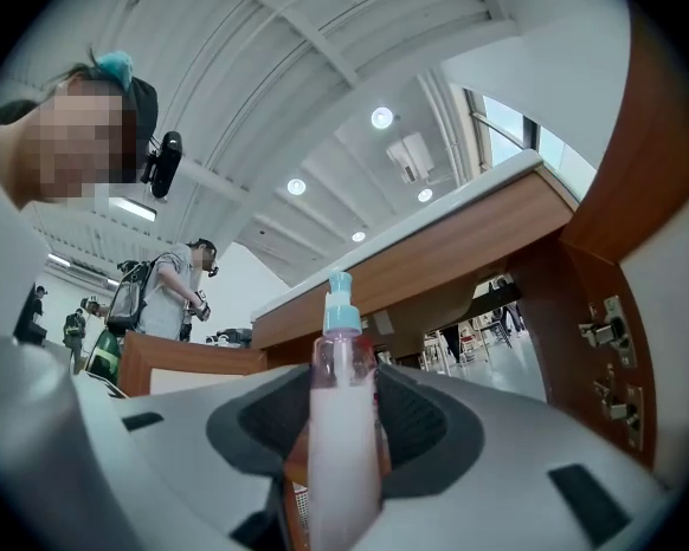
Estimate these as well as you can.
I want to know how far point 439,125 is from the camera. Reply in plain English.
It's roughly 10.7 feet from the lens.

point 456,142 or point 463,244 nearer to camera
Reply in plain English.
Point 463,244, it seems.

From where the camera stands, is point 425,388 or point 342,206 closer? Reply in plain English.
Point 425,388 is closer to the camera.

Given point 304,187 and point 345,325, return the one farther from the camera. Reply in plain English.
Looks like point 304,187.

Calculate the distance from point 439,125 to point 463,244. Reply in plain English.
Roughly 17.0 feet.

